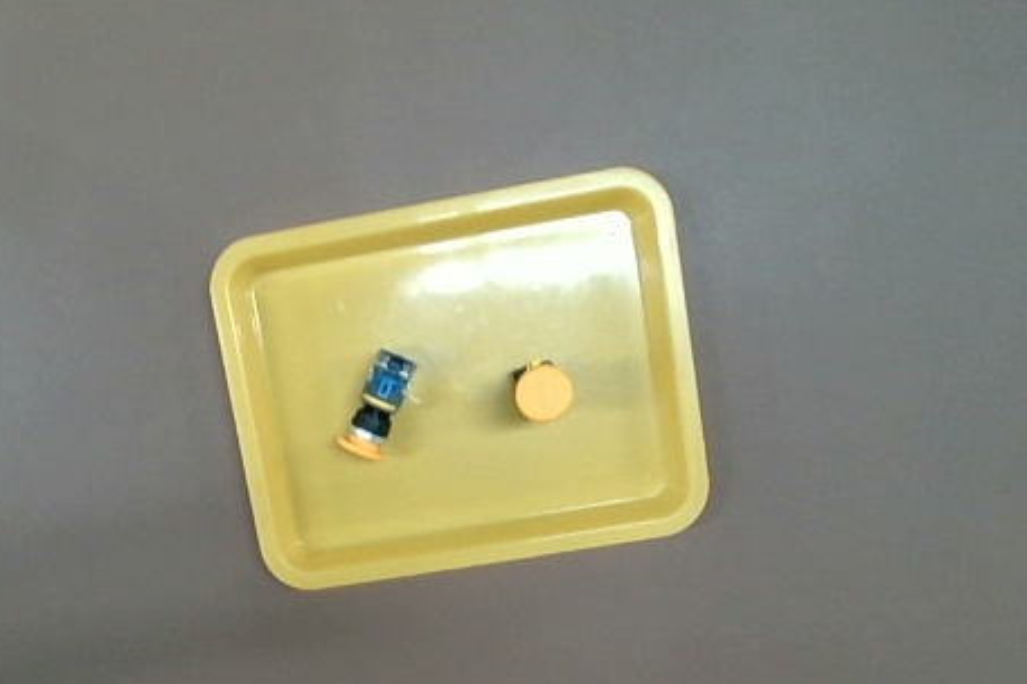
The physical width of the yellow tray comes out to 0.33 m.
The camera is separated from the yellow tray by 0.64 m.
